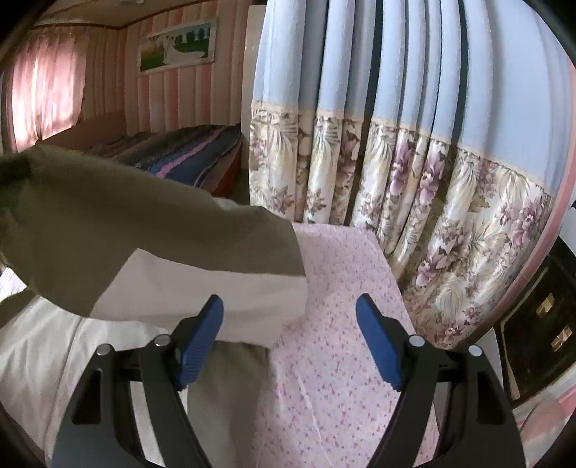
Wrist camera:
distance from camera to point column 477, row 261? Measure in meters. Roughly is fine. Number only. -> 0.42
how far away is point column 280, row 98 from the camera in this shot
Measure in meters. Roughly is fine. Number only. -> 0.33
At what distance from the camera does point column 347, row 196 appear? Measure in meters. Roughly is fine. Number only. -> 0.47
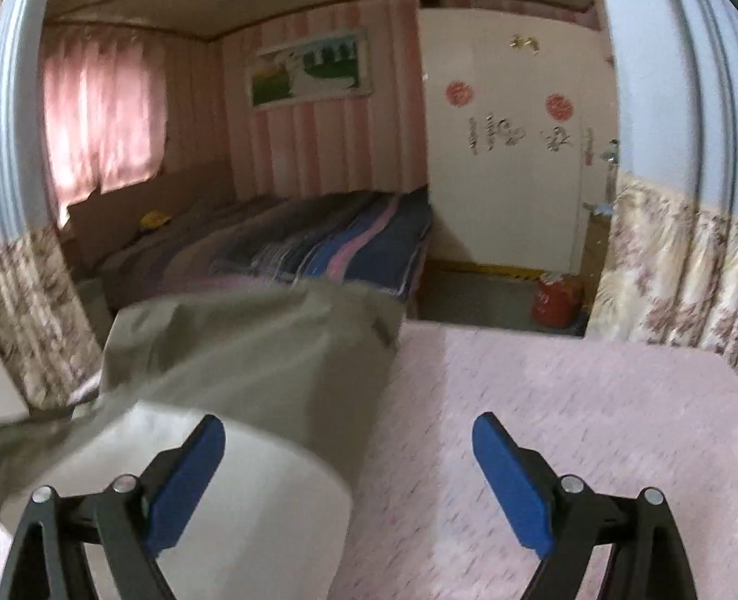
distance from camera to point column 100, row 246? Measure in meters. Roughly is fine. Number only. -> 1.85
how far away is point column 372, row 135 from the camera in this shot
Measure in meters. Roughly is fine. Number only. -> 2.88
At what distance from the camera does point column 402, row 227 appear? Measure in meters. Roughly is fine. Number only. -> 1.78
